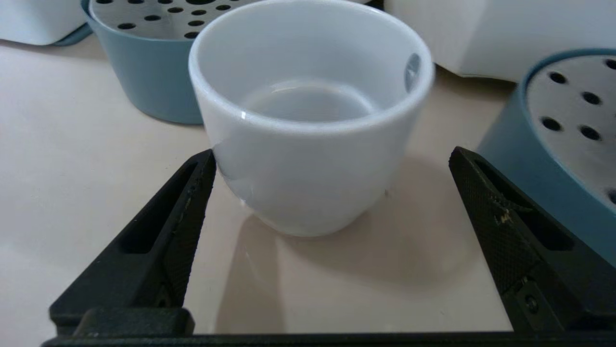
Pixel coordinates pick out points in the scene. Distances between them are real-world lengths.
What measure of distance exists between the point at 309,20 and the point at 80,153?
0.150 m

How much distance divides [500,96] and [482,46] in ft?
0.194

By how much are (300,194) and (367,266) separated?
0.058 metres

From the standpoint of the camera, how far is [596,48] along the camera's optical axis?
0.157m

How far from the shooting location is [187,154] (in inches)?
7.08

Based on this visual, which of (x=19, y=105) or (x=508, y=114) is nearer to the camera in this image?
(x=508, y=114)

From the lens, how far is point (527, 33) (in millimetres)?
162

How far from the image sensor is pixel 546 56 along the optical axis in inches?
6.47

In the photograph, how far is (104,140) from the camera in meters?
0.186

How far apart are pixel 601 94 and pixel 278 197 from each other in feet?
0.517

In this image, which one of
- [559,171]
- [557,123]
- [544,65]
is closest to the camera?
[559,171]

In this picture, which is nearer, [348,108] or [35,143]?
[348,108]

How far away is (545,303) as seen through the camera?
0.073 metres

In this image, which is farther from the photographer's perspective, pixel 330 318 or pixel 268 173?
pixel 330 318

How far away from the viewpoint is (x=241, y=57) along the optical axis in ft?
0.423

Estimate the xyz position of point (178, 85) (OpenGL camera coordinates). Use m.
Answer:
(-0.072, 0.049, -0.172)

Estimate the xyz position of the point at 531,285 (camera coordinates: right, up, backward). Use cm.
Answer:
(5.6, -2.8, -7.8)

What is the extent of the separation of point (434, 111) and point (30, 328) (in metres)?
0.234

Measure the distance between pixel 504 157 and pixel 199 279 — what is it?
0.144 meters

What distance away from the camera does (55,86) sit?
21.5 cm

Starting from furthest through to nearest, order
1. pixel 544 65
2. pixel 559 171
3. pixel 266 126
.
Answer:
1. pixel 544 65
2. pixel 559 171
3. pixel 266 126

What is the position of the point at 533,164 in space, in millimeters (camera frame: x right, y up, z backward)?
(88, 4, -123)

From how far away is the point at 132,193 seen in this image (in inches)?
6.40
